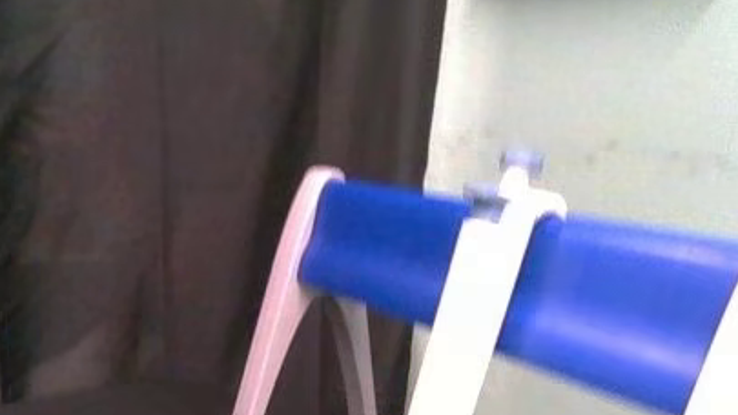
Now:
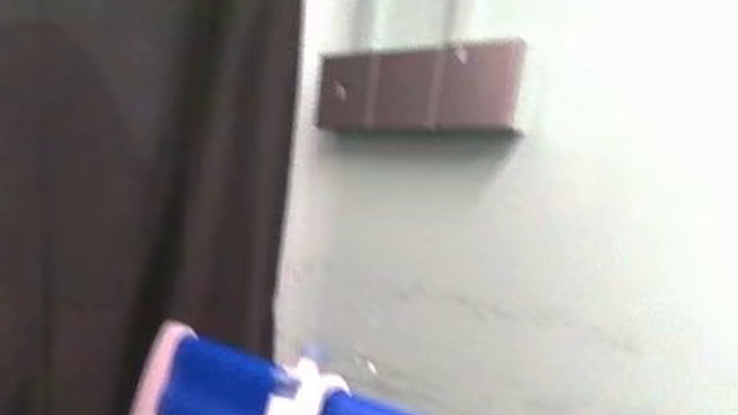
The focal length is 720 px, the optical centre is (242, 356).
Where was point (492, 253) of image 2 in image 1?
[720, 89]
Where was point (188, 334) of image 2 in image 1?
[335, 178]
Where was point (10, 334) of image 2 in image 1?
[127, 218]
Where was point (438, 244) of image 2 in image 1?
[640, 87]
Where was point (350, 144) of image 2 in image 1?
out of view
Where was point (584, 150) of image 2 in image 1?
out of view
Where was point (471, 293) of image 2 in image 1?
[685, 146]
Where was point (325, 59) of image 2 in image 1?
out of view
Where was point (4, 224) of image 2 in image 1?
[117, 91]
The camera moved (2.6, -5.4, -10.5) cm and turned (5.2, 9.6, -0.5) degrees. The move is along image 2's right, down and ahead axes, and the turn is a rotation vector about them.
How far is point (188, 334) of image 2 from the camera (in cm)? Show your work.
In image 1: (335, 178)
Lens distortion: small
Corrected for the turn = (335, 178) rotated by (-5.2, -9.6, 0.5) degrees = (214, 247)
Disparity in y = 247 - 334 = -87 px
Pixels from centre = 247 - 356 = -109 px
Depth = (focal length × move down - pixels from centre × move ahead) / disparity = (720 × (-5.4) - (-109) × (-10.5)) / (-87) = (-3888 - 1144.5) / (-87) = -5032.5 / (-87) = 57.8 cm
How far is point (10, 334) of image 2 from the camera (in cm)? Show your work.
In image 1: (127, 218)
Lens distortion: small
Corrected for the turn = (127, 218) rotated by (-5.2, -9.6, 0.5) degrees = (2, 279)
Disparity in y = 279 - 334 = -55 px
Pixels from centre = 279 - 356 = -77 px
Depth = (focal length × move down - pixels from centre × move ahead) / disparity = (720 × (-5.4) - (-77) × (-10.5)) / (-55) = (-3888 - 808.5) / (-55) = -4696.5 / (-55) = 85.4 cm
